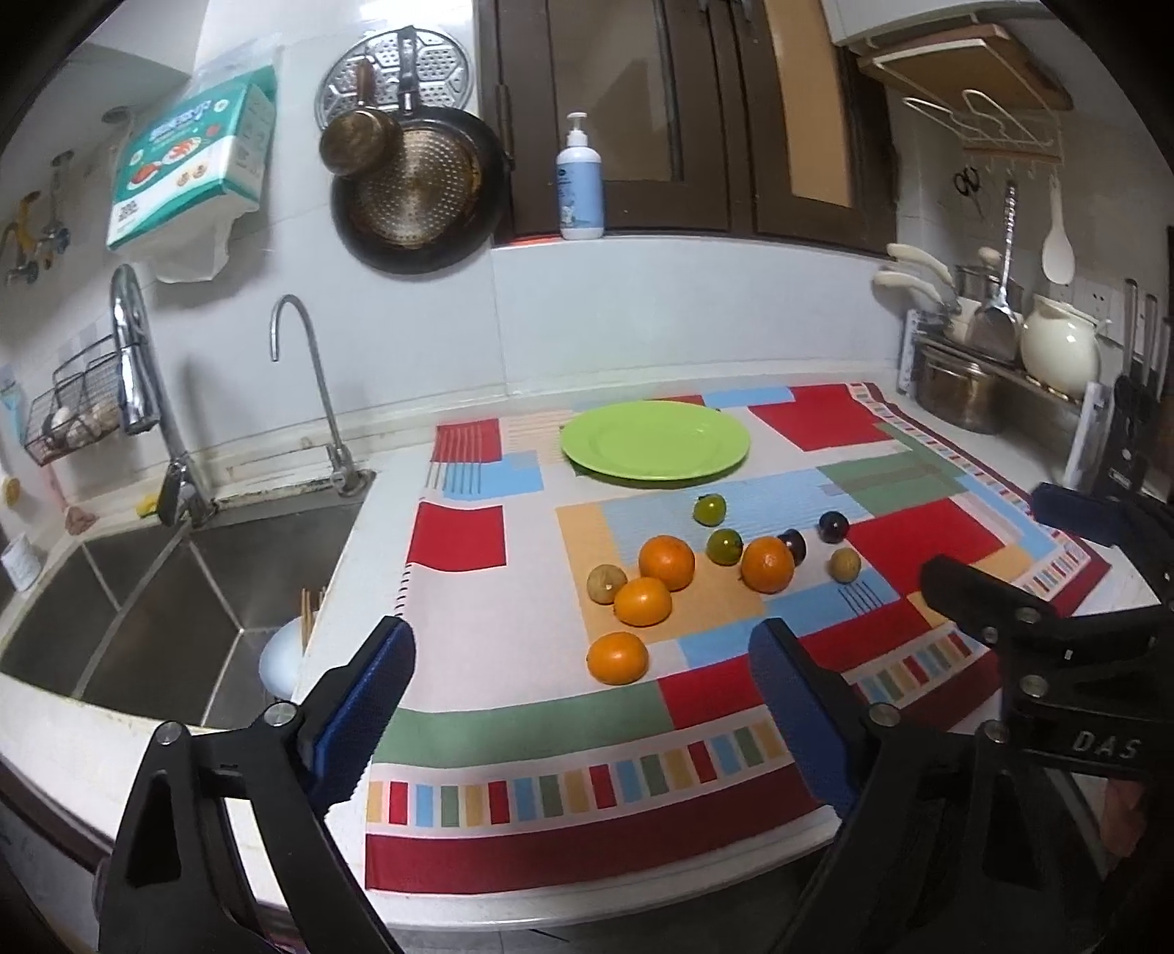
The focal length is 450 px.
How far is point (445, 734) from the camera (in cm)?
22.4
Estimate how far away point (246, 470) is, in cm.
55.6
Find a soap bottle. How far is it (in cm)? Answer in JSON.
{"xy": [577, 173], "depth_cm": 47.0}
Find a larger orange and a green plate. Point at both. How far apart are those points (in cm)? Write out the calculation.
Larger orange: at (666, 558), depth ≈ 30.7 cm
Green plate: at (637, 439), depth ≈ 53.6 cm
Gap across the image ≈ 11.3 cm
Depth gap = 53.6 − 30.7 = 22.9 cm
Total distance = √(gap across the image² + depth gap²) = √(11.3² + 22.9²) = 25.5 cm
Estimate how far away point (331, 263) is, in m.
0.46
